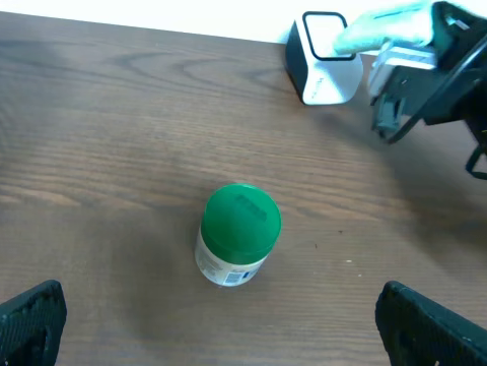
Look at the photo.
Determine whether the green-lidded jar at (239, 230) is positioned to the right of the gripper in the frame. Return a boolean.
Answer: true
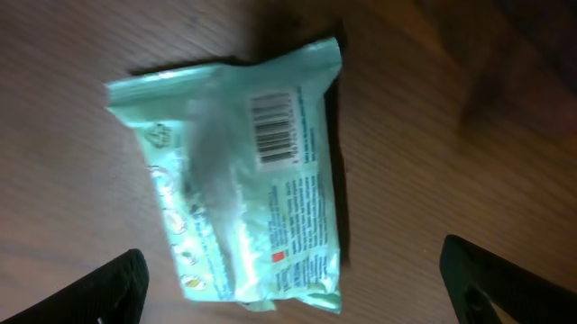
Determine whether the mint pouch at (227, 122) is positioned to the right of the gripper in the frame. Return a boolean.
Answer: false
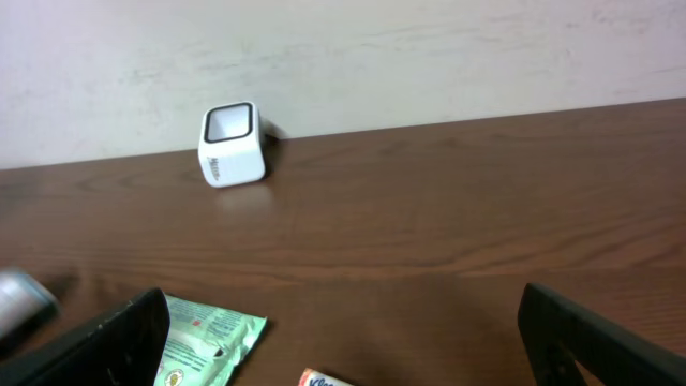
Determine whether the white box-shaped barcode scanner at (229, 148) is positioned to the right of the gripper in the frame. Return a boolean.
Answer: false
